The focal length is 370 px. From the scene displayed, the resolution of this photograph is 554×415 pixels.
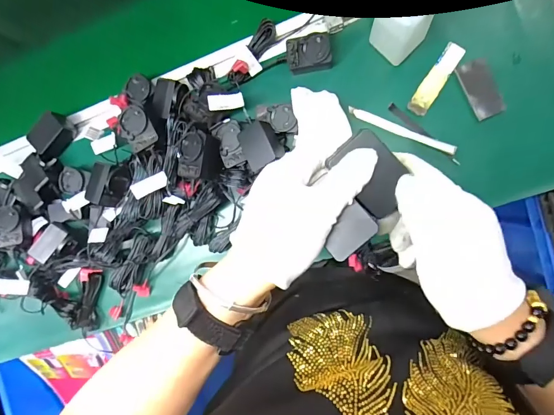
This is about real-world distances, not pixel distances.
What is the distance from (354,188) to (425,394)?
13.1 centimetres

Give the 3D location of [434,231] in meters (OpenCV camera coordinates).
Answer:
(0.106, 0.016, 0.248)

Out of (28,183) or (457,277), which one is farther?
(28,183)

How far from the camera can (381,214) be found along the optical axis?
0.26 meters

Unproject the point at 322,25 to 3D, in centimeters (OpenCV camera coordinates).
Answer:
(6.3, -25.1, 50.8)

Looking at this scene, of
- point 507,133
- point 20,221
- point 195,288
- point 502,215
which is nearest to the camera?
point 195,288

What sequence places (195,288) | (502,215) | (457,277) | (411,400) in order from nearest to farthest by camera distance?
1. (411,400)
2. (457,277)
3. (195,288)
4. (502,215)

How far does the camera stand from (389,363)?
0.23m

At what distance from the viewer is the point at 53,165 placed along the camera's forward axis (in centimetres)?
57.3

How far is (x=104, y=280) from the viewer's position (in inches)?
22.69

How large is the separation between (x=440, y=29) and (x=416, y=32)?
0.106 feet

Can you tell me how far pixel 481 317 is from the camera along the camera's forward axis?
9.26 inches

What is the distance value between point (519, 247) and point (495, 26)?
0.43 meters

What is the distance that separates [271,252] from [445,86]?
359mm

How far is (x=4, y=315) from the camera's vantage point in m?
0.63

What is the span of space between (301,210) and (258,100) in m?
0.33

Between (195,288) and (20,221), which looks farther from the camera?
(20,221)

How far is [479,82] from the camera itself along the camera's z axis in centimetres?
46.4

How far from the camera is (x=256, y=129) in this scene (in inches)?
18.47

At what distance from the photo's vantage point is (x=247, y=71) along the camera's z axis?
50.2 centimetres

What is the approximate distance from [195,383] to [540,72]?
0.52m

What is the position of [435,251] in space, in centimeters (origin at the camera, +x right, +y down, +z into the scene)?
(10.6, 2.9, 24.8)

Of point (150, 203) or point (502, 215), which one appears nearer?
point (150, 203)
